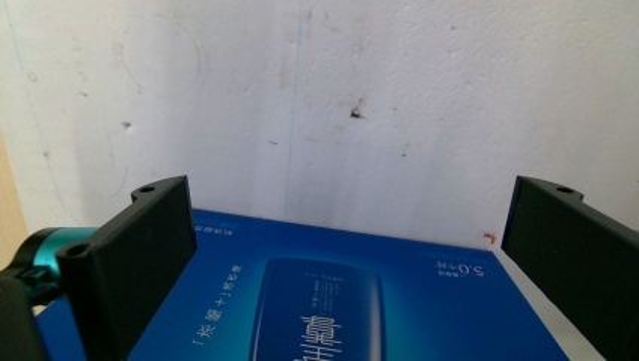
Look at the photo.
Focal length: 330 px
Prompt: depth from camera for the spot at (89,221)
Report lengths in metres.
Response: 0.252 m.

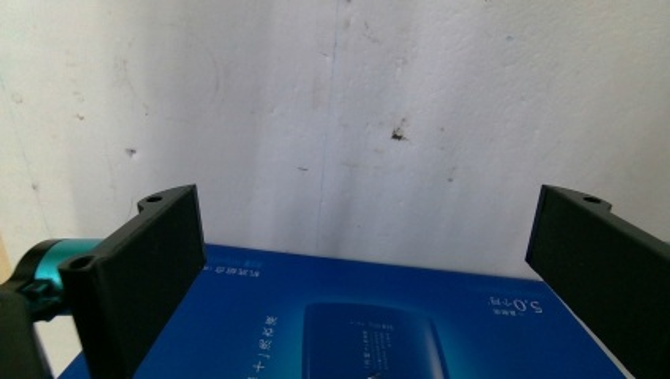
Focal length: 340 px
Prompt: depth from camera for the spot at (51,86)
Report lengths in metres.
Response: 0.186 m.

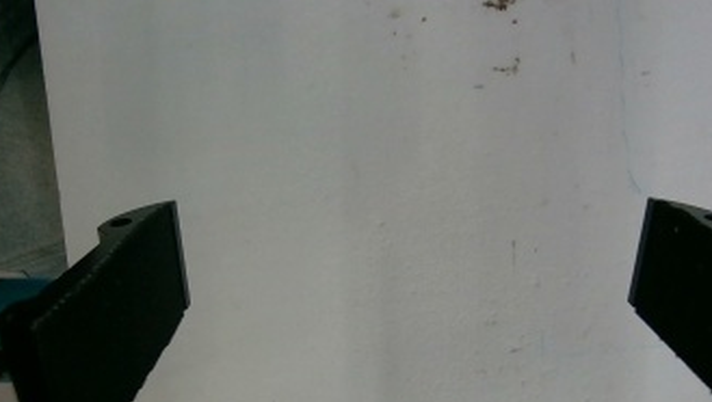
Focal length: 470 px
Prompt: depth from camera for the spot at (479,122)
Report lengths in metres.
Response: 0.246 m.

